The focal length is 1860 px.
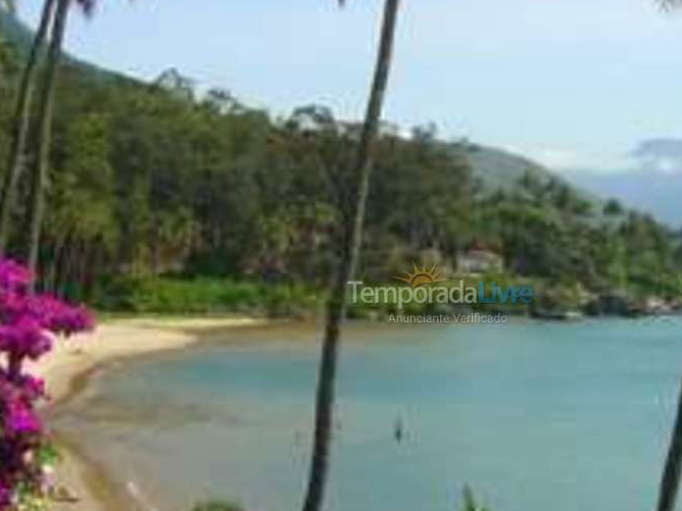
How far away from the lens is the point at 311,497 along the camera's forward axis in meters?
20.2

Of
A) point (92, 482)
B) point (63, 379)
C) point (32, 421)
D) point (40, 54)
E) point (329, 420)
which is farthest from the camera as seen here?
point (63, 379)

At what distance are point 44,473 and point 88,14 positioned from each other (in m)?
17.3

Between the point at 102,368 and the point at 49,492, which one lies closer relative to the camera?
the point at 49,492

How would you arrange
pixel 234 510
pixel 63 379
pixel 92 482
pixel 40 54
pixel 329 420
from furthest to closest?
1. pixel 63 379
2. pixel 92 482
3. pixel 40 54
4. pixel 329 420
5. pixel 234 510

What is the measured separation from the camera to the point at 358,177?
2069 centimetres

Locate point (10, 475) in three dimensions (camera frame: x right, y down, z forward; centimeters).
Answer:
(-171, 115, 979)

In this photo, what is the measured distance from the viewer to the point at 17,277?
10.4 metres

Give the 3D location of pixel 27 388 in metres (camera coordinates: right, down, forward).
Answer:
(-1.65, 0.70, 9.89)

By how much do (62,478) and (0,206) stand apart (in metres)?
14.3

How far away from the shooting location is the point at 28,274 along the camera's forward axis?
1057 centimetres

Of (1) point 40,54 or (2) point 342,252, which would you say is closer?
(2) point 342,252

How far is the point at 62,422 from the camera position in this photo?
5645 cm

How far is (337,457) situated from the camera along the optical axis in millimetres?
53764

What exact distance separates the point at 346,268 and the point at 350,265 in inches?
5.9

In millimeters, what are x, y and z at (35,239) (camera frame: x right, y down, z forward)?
(-4152, -223, 25587)

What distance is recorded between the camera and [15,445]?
9.76m

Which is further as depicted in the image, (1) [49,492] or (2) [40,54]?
(2) [40,54]

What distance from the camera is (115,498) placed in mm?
39560

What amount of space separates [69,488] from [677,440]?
22.0 meters

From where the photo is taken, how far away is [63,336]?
1075 centimetres

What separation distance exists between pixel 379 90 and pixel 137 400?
151 ft

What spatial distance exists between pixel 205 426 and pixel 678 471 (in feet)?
134
